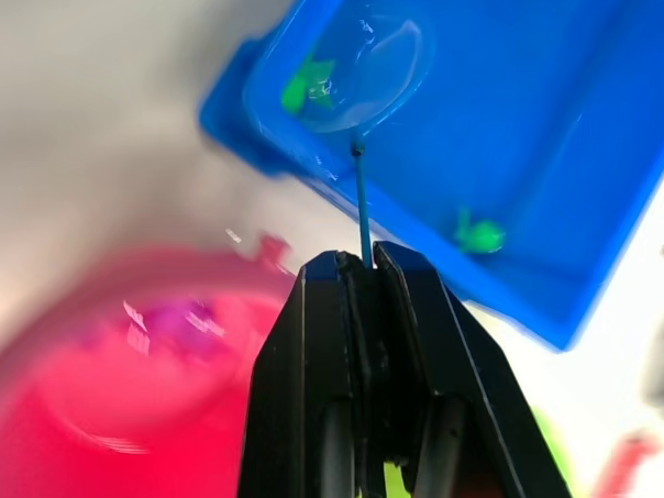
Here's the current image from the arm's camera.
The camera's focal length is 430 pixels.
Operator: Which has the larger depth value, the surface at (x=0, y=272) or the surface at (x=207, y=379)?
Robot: The surface at (x=207, y=379).
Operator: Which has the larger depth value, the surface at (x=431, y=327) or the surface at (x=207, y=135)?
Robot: The surface at (x=207, y=135).
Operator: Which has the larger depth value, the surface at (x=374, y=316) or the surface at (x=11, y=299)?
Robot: The surface at (x=11, y=299).
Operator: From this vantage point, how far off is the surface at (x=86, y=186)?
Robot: About 0.185 meters.
